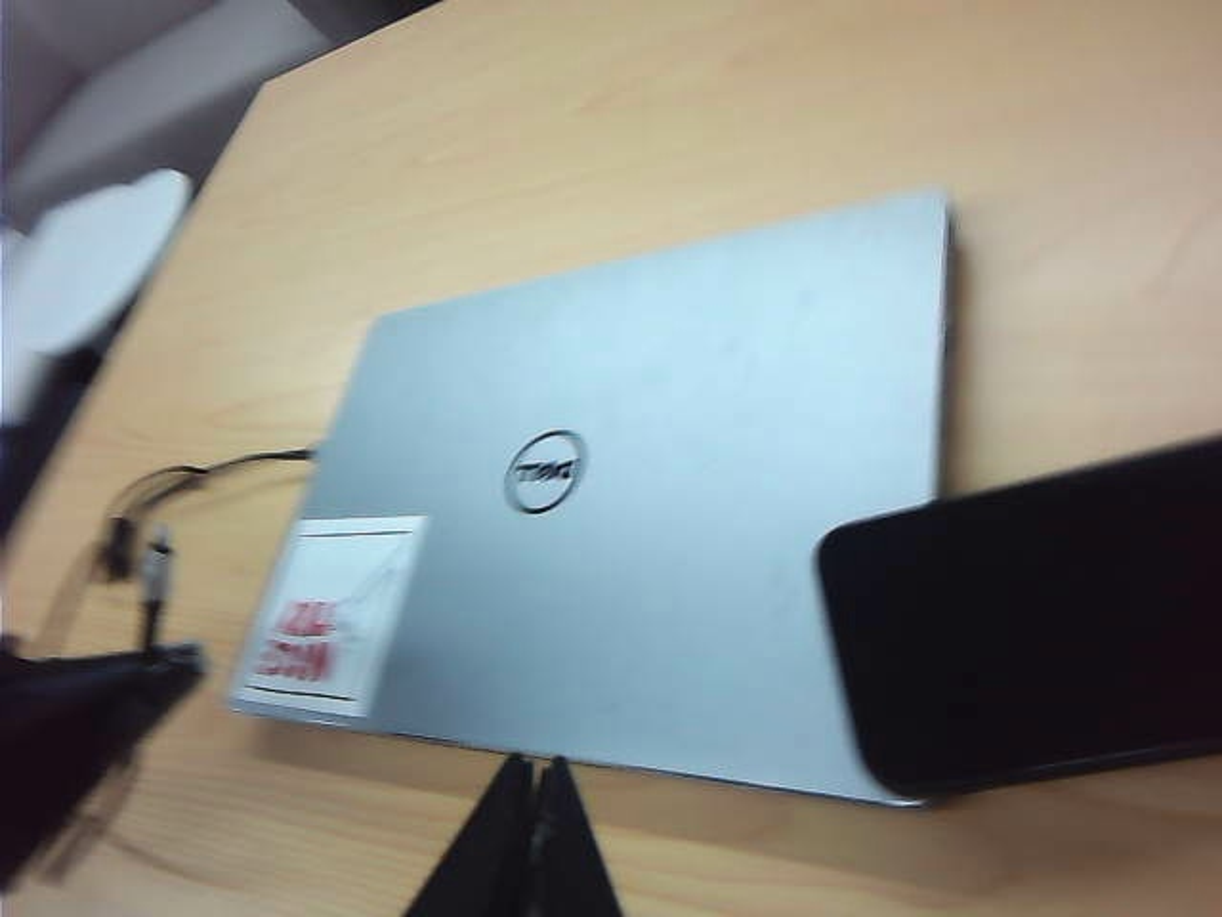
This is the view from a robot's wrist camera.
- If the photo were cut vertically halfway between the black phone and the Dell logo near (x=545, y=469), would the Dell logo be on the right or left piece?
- left
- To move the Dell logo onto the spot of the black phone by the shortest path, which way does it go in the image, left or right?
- right
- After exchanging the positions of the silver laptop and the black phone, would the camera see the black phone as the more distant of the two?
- yes
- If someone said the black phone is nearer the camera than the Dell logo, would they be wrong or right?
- right
